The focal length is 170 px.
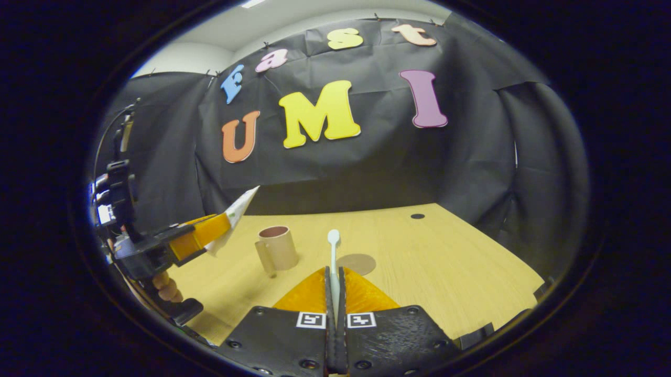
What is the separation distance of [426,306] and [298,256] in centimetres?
31.3

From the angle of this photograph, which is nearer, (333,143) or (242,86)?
(333,143)

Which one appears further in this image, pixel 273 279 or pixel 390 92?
pixel 390 92

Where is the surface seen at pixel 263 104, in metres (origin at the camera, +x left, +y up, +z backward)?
(0.418, 0.567, -0.745)

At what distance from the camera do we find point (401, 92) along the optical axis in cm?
52.5

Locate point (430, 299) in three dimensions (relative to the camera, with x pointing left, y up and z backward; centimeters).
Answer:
(-14.2, -18.5, -17.9)

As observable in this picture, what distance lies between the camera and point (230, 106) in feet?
2.696

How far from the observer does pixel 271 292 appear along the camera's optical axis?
24.2cm

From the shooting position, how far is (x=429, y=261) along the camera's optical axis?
285mm

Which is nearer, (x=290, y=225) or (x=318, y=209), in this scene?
(x=290, y=225)

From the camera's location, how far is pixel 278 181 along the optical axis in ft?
2.448

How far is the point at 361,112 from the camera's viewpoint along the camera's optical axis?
0.610 m

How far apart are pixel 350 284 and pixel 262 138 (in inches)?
33.58

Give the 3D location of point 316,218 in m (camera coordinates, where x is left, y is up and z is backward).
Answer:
(0.092, -0.114, -0.691)

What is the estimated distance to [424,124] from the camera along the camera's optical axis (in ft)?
1.751

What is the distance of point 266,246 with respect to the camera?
0.281 metres

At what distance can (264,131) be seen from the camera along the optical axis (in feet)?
2.460

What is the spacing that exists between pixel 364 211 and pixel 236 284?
0.564 m

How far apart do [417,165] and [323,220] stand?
1.470ft

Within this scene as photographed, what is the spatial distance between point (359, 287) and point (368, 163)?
1.939ft

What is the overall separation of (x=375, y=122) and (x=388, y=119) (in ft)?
0.180

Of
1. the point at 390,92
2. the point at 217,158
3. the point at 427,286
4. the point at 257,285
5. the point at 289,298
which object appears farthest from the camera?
the point at 217,158

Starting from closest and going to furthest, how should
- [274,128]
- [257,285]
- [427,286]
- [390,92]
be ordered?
1. [427,286]
2. [257,285]
3. [390,92]
4. [274,128]
